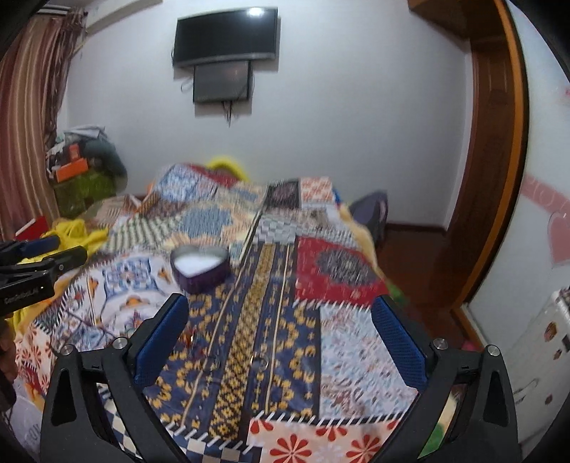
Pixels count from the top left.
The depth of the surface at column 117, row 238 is 0.47 meters.
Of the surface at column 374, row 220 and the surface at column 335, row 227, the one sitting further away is the surface at column 374, row 220.
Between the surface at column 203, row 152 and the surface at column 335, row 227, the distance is 1.24 meters.
